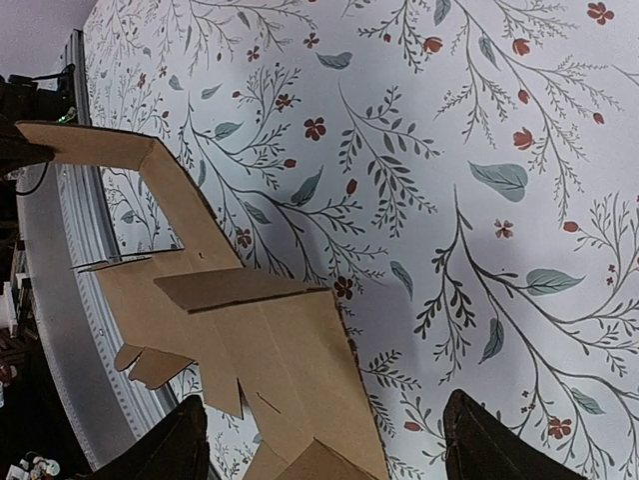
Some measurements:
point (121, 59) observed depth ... 0.36 metres.
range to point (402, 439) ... 0.19 metres.
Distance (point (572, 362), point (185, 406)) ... 0.19 metres.
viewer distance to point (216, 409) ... 0.28 metres.
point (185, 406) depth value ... 0.08 metres.
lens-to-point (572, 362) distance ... 0.14 metres.
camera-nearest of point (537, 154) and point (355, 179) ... Point (537, 154).
